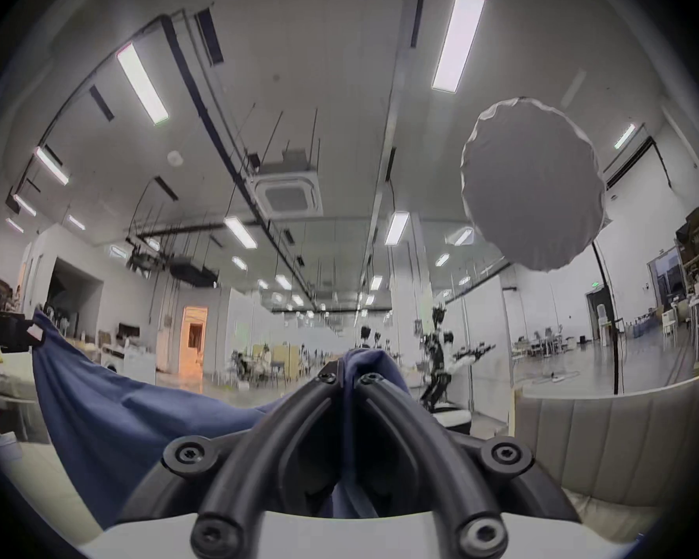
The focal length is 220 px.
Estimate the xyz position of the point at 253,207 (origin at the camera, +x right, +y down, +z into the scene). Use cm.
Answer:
(-182.4, -134.4, 381.9)

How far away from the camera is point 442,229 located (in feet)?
24.139

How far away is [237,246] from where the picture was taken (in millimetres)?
7035

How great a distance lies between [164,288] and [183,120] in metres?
5.266

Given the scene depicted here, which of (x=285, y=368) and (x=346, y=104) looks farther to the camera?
(x=285, y=368)

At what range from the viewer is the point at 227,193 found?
522.9 cm

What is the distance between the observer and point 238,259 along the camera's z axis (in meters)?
7.471

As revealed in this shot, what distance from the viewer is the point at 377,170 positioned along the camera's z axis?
16.525 ft

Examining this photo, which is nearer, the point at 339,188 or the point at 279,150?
the point at 279,150

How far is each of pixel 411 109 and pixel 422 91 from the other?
452mm

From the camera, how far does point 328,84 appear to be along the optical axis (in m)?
2.895

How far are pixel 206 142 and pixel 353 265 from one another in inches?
257.64

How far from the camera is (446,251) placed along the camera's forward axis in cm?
759.2

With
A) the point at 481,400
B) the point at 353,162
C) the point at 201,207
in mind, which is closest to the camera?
the point at 481,400

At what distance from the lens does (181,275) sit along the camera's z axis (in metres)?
5.765

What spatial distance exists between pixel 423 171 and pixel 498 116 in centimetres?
482.4

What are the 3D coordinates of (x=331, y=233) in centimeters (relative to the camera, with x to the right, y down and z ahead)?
(-61.5, -156.9, 747.0)

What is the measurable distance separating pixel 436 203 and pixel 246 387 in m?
7.611

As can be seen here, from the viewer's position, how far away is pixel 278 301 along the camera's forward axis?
7.706m

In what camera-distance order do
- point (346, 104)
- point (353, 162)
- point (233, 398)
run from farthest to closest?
point (353, 162), point (233, 398), point (346, 104)

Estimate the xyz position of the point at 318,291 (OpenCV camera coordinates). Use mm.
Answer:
(-1131, 440, 8087)

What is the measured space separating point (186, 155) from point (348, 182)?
4210 mm

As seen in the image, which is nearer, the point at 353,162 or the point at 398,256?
the point at 353,162
